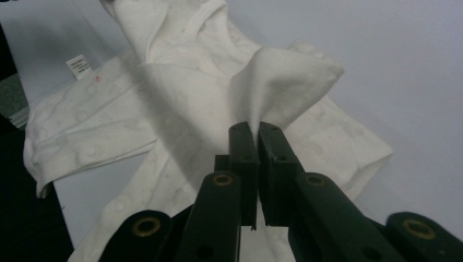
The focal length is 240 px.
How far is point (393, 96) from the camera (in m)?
0.21
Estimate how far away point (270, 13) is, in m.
0.28
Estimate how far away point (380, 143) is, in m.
0.20
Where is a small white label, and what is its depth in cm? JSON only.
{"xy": [80, 66], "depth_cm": 27.5}
